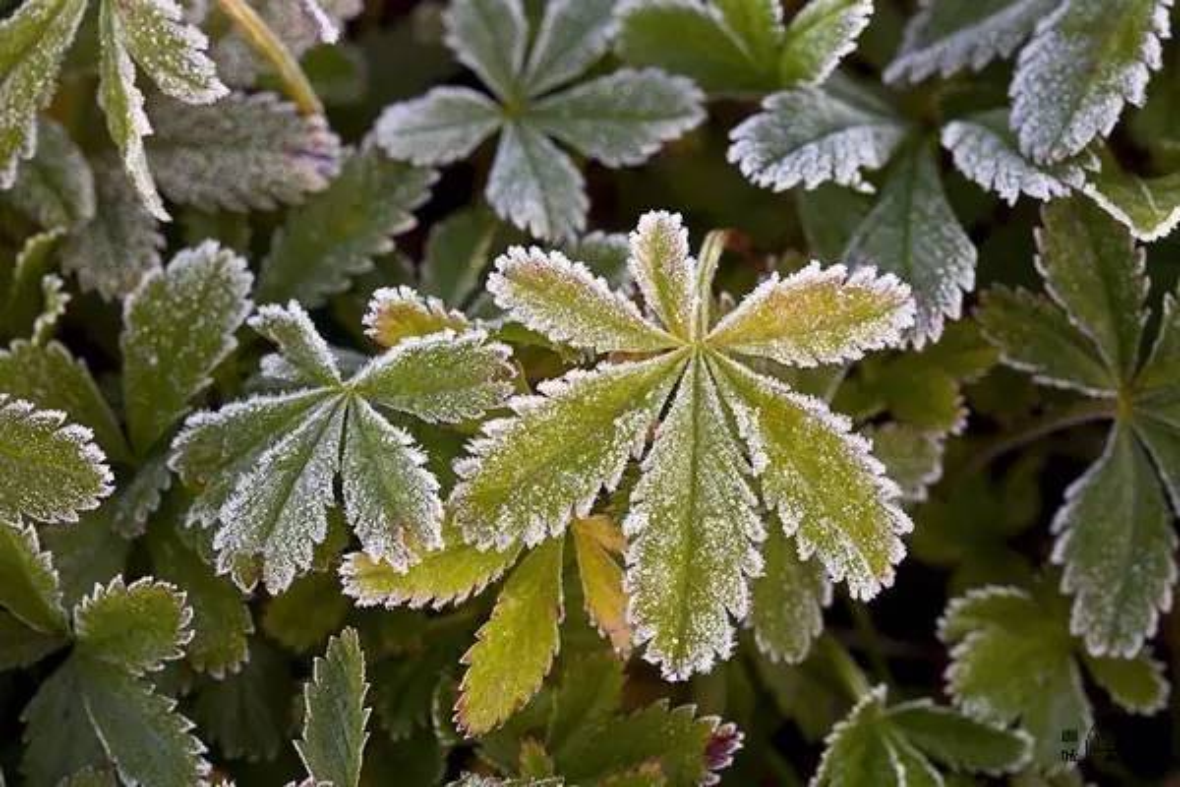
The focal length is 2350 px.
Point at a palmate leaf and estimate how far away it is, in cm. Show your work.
Pixel: (325, 441)
Edges: (195, 520), (506, 351)
Size in pixels = sqrt((506 - 195)**2 + (520 - 351)**2) = 354 px
Real size ~ 6.1 cm
Distance from the camera = focal length * real size / size in pixels = 2350 * 6.1 / 354 = 40.5 cm
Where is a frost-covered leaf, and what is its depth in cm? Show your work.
Pixel: (819, 481)
Edges: (730, 361), (891, 583)
Size in pixels = sqrt((891 - 730)**2 + (583 - 361)**2) = 274 px
Real size ~ 4.6 cm
Distance from the camera = focal length * real size / size in pixels = 2350 * 4.6 / 274 = 39.5 cm
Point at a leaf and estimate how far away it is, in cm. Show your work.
Pixel: (691, 534)
Edges: (679, 679), (699, 361)
Size in pixels = sqrt((699 - 679)**2 + (679 - 361)**2) = 319 px
Real size ~ 5.4 cm
Distance from the camera = focal length * real size / size in pixels = 2350 * 5.4 / 319 = 39.8 cm
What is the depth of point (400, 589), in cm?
40.3
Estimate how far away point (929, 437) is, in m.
0.46
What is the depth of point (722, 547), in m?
0.40
